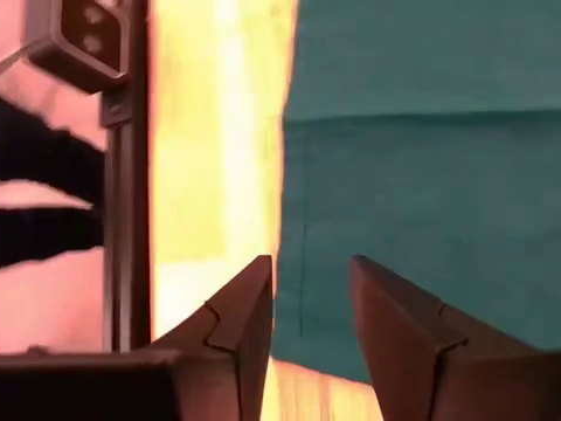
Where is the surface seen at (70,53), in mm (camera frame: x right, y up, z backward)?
(-108, 81, -194)

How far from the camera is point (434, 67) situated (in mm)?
169

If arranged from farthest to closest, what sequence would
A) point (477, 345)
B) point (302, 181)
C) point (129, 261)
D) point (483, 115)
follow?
point (129, 261) > point (302, 181) > point (483, 115) > point (477, 345)

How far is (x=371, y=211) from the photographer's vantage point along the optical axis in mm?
169

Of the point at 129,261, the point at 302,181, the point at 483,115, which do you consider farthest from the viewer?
the point at 129,261

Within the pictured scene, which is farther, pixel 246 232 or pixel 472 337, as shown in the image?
pixel 246 232

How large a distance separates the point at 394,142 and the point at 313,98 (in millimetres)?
47

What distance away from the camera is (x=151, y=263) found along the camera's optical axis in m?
0.209

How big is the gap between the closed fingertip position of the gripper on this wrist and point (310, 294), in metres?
0.066

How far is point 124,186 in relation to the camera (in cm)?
22.2

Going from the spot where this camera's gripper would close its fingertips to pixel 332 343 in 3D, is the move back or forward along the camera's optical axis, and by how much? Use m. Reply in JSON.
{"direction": "forward", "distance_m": 0.056}

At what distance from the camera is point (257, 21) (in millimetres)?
210

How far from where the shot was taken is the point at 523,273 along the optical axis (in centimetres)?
14.3

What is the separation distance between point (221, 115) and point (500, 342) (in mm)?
178

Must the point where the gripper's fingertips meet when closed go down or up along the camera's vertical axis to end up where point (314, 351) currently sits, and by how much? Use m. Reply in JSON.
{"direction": "down", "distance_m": 0.043}

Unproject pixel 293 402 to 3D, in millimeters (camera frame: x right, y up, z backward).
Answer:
(6, -85, -167)

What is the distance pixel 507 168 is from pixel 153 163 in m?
0.180

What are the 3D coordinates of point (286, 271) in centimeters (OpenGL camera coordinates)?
(0.3, -2.9, -17.8)

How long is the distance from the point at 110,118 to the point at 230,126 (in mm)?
83

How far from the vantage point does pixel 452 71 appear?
0.544ft

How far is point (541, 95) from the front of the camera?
15.1 centimetres

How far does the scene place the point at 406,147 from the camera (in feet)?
0.551

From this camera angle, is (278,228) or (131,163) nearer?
(278,228)

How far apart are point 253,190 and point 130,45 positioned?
0.409 feet

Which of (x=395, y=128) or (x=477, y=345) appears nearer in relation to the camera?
(x=477, y=345)

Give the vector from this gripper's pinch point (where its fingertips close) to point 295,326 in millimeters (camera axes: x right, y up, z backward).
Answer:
(-4, -34, -63)
